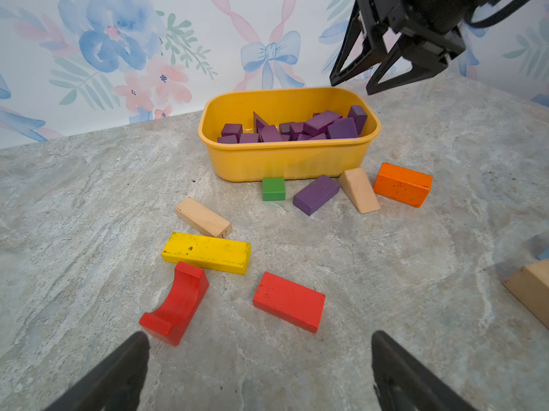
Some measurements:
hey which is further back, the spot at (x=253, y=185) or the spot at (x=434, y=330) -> the spot at (x=253, y=185)
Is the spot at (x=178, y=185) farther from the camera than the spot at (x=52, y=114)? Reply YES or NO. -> NO
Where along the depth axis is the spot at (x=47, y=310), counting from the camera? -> 8.2 inches
